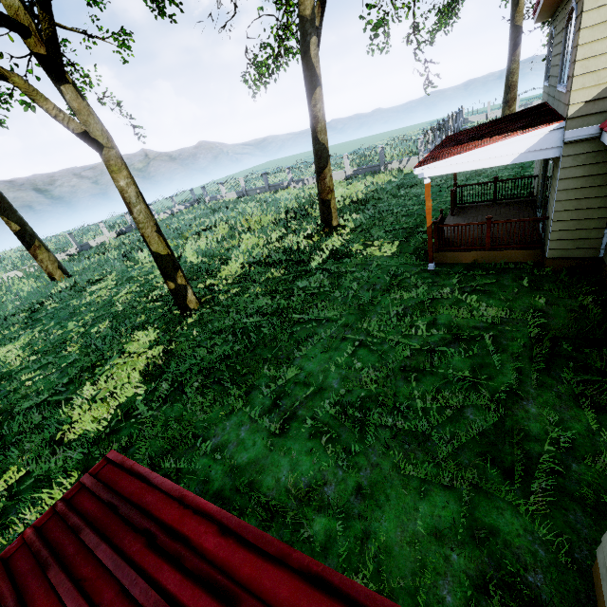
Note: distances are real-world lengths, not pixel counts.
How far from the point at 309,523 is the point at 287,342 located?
14.5ft

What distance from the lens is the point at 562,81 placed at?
7496mm

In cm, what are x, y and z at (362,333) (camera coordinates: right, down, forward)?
(153, 77, 784)

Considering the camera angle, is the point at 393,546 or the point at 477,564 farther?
the point at 393,546

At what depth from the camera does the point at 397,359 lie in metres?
6.64

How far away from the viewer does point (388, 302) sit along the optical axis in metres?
8.81

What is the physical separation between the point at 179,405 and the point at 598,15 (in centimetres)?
1147

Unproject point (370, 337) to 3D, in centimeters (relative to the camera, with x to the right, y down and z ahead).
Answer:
(168, 85, 763)

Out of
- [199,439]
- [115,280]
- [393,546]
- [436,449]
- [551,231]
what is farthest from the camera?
[115,280]

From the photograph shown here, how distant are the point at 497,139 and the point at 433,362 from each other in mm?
5716

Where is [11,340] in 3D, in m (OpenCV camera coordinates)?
(-13.25, 1.70, 13.79)

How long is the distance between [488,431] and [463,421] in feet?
1.23

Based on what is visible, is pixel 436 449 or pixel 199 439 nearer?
pixel 436 449

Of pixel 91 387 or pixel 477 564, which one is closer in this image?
pixel 477 564

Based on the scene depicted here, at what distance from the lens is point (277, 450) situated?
550cm

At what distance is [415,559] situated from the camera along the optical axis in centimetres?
371

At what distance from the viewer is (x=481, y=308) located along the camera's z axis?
7.32 meters

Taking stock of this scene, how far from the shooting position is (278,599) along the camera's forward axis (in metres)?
1.04

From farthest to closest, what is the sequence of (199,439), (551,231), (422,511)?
1. (551,231)
2. (199,439)
3. (422,511)

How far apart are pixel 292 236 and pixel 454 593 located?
15120 millimetres

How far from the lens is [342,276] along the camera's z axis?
1102cm

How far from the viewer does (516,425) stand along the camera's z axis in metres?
4.77

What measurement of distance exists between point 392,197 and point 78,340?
17.6 meters
